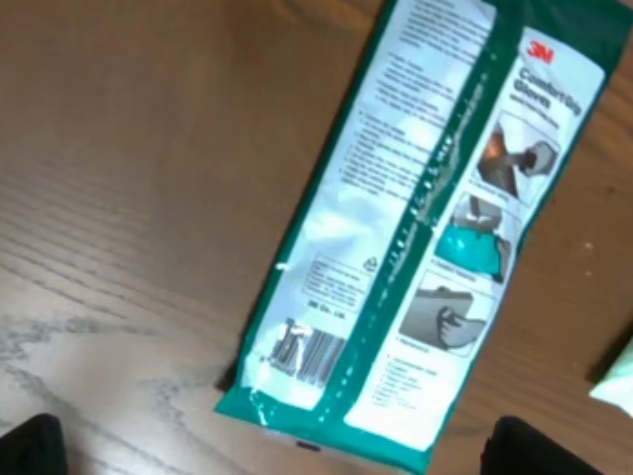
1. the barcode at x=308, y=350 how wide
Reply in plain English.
The barcode at x=308, y=350 is roughly 1.3 in across.
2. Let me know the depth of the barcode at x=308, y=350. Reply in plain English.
The barcode at x=308, y=350 lies at roughly 12.8 in from the camera.
